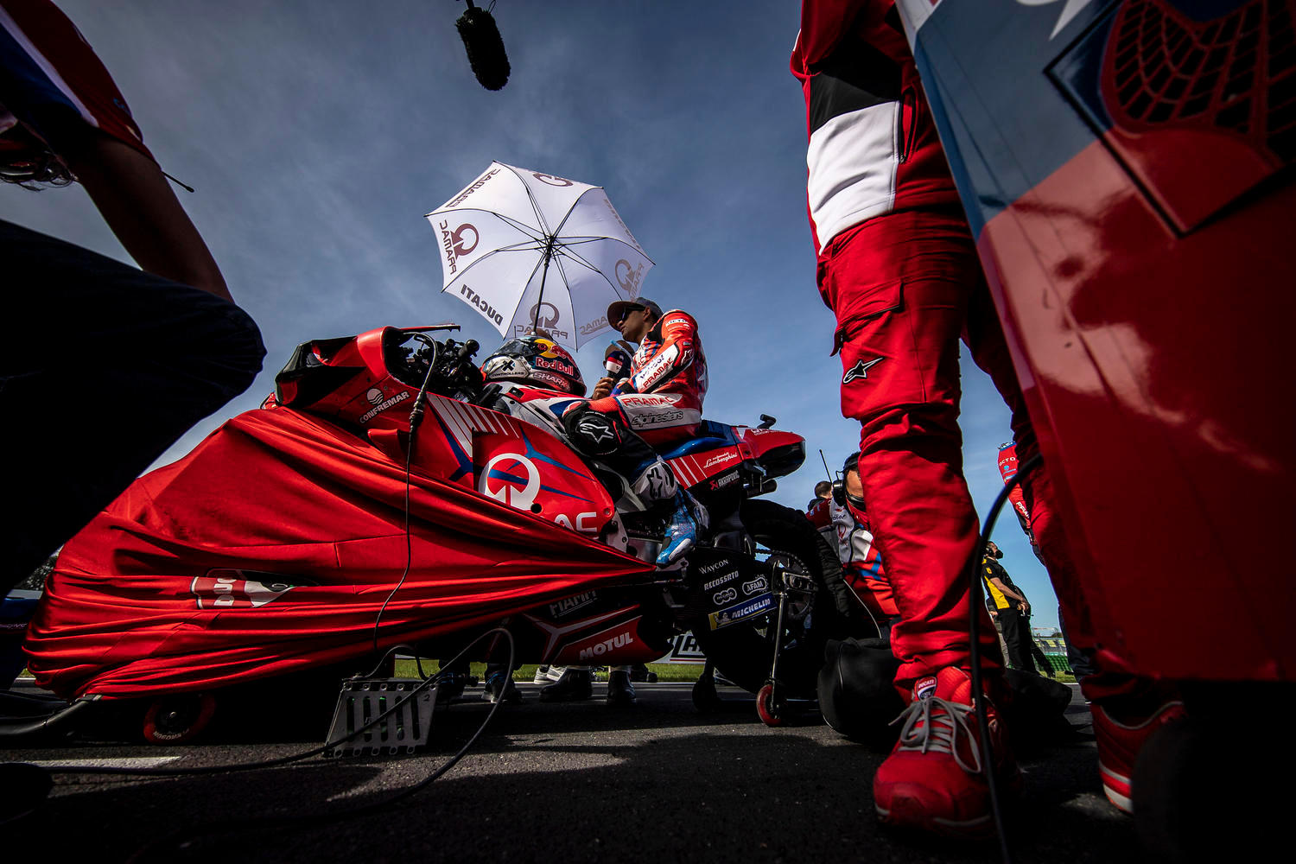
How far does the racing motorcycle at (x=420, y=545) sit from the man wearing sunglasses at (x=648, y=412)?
4 feet
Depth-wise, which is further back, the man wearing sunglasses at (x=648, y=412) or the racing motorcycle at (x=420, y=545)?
the man wearing sunglasses
